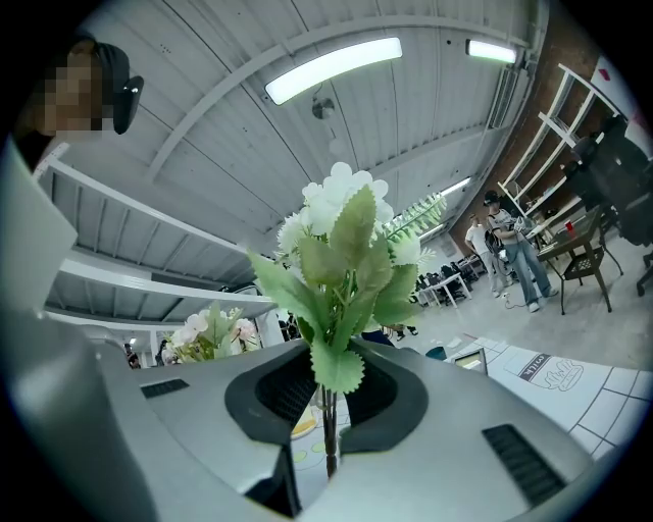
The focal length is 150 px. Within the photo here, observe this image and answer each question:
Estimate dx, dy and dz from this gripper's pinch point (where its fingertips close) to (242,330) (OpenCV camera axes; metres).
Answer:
(-0.162, 0.082, 0.157)

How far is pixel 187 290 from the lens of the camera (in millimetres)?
633

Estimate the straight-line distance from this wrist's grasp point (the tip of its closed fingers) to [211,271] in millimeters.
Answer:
1601

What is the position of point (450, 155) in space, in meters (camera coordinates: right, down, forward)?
(2.516, -2.206, 2.299)

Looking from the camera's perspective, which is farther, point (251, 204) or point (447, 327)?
point (447, 327)

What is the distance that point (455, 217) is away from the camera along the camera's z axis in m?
4.10

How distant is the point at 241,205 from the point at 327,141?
145.2cm

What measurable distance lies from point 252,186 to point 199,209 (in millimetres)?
760

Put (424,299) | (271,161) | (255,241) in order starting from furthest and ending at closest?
(424,299) → (255,241) → (271,161)

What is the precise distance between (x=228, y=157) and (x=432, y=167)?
3558mm

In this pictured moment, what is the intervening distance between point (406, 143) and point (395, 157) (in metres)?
0.30

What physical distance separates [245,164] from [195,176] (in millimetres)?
614

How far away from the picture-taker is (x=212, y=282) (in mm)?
1422

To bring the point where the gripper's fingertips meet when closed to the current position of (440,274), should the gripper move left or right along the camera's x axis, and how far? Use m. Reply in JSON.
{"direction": "right", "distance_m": 3.567}

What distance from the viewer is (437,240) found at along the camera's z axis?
4470 mm

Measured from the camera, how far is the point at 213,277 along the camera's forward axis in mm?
1363

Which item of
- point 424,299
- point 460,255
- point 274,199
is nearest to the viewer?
point 274,199

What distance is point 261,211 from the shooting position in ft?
7.32

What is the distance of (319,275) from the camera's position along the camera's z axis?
9.3cm

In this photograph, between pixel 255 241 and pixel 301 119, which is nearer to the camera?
pixel 301 119

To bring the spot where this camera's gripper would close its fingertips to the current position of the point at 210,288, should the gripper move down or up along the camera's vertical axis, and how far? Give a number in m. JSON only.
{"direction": "down", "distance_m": 0.222}

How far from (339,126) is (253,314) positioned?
2338mm

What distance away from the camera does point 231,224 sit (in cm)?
202.7

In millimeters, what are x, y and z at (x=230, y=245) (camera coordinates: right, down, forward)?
(-783, -133, 1095)

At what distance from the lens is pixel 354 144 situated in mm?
1756

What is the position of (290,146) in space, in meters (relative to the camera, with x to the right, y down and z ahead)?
(-0.445, -1.340, 1.506)
